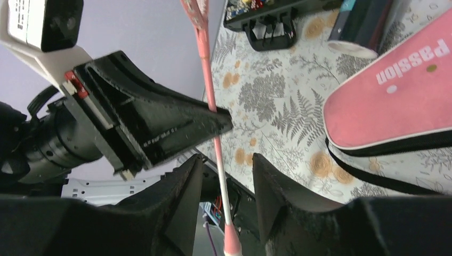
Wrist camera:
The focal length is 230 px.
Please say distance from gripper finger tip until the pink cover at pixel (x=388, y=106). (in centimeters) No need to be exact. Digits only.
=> 22
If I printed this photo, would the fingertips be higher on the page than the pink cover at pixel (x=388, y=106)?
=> no
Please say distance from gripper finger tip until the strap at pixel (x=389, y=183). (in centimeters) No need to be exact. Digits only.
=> 24
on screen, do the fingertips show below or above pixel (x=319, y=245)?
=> above
